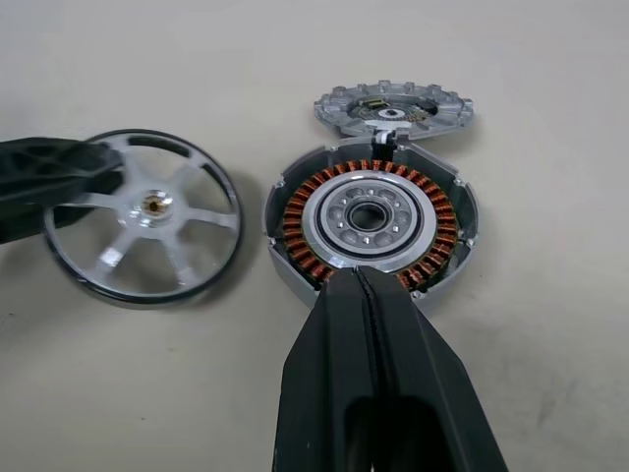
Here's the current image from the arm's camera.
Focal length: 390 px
- Camera distance of the spot at pixel <355, 303>?
a. 7.2 centimetres b. 14.1 centimetres
- a. 7.2 centimetres
- The notched lid at <393, 106> and the motor housing at <372, 219>: which of them is farther from the lens?
a. the notched lid b. the motor housing
- a. the notched lid
- Please tell me the depth of the spot at pixel <286, 221> as seen from the camera.
a. 24.6 centimetres b. 8.7 centimetres c. 17.4 centimetres d. 12.4 centimetres
- c. 17.4 centimetres
- The spoked rotor at <145, 231> — depth?
a. 17.0 centimetres b. 10.6 centimetres c. 4.2 centimetres d. 6.7 centimetres
- a. 17.0 centimetres
- Work out how far the spot at pixel <456, 261> is from the camera's viewpoint.
a. 2.6 centimetres b. 8.9 centimetres c. 16.2 centimetres d. 4.8 centimetres
- c. 16.2 centimetres
- I want the one farther from the camera, the spot at pixel <471, 399> or the spot at pixel <282, 201>.
a. the spot at pixel <282, 201> b. the spot at pixel <471, 399>
- a. the spot at pixel <282, 201>
